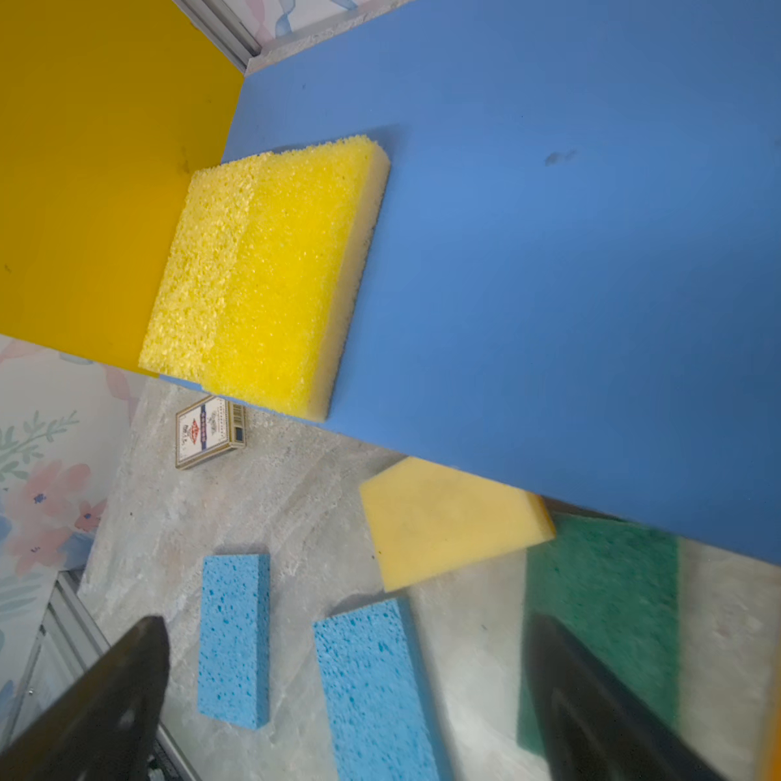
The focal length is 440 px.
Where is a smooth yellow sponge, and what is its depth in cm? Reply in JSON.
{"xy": [276, 223], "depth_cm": 20.9}
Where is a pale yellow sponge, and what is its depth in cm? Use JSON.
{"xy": [446, 519], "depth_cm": 26.7}
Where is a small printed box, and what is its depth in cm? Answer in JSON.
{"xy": [211, 421], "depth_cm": 44.1}
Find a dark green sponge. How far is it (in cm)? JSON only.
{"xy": [602, 576], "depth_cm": 22.5}
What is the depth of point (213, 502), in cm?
44.2
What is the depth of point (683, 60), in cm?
13.2
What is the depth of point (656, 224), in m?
0.128
